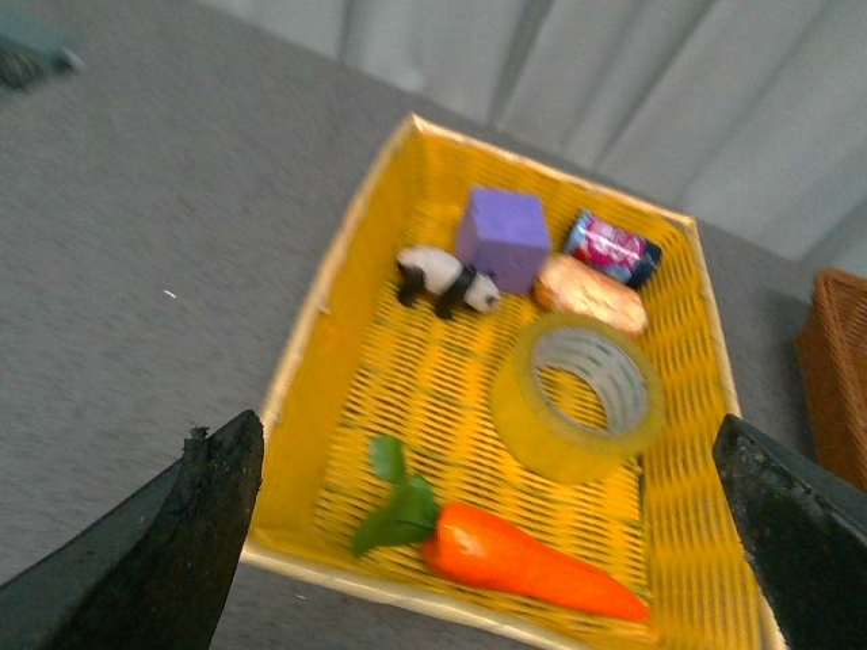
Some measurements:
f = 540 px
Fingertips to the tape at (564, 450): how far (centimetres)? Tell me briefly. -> 24.7 centimeters in a straight line.
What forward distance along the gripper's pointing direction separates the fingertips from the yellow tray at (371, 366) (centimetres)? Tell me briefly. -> 23.5 centimeters forward.
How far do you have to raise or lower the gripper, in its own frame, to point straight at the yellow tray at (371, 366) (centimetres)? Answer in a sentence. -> Move 14.0 centimeters down.
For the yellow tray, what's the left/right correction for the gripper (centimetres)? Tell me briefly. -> Approximately 5.2 centimeters to the left.
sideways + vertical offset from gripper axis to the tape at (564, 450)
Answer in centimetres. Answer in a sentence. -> Move the gripper 7.1 centimeters to the right and 16.2 centimeters down.
